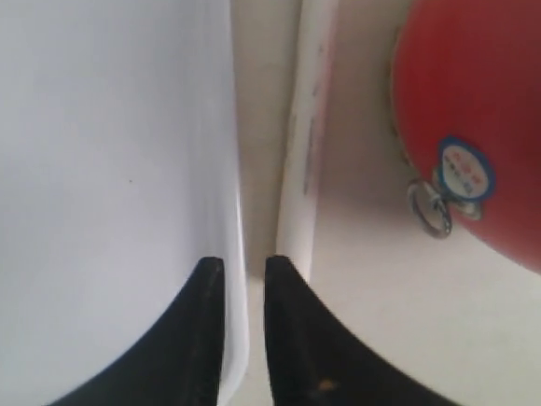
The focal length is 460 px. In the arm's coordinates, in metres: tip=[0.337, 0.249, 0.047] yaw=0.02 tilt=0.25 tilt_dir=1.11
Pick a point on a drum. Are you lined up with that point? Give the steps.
Drum: pixel (476, 99)
Where the gripper would land: (224, 229)
Gap right in the image ≈ 0.057 m
Gap up in the image ≈ 0.051 m
Image right, in the arm's axes = (cos(yaw), sin(yaw)) = (cos(0.02), sin(0.02)) = (1.000, 0.020)
Image up, in the arm's axes = (-sin(yaw), cos(yaw)) = (-0.020, 1.000)
Move = gap right · image right + gap up · image up = 0.057 · (1.000, 0.020) + 0.051 · (-0.020, 1.000) = (0.056, 0.052) m
Target = tip + move = (0.337, 0.249) + (0.056, 0.052) = (0.393, 0.301) m
Distance to move = √(0.056² + 0.052²) = 0.076 m
Lined up (within 0.02 m)? 0.076 ≥ 0.02, so no
